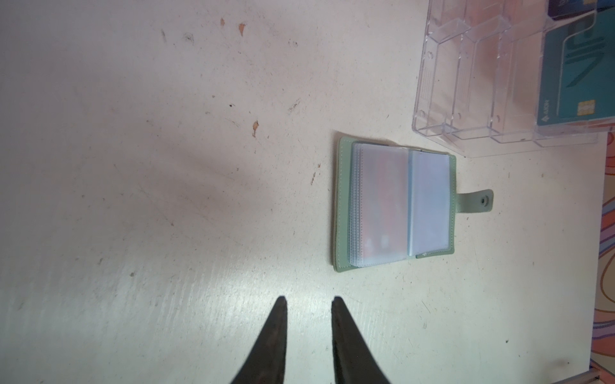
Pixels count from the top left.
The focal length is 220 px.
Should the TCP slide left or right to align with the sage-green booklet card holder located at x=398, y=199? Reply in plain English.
right

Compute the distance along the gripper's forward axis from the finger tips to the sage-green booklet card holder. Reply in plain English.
Around 4.3 in forward.

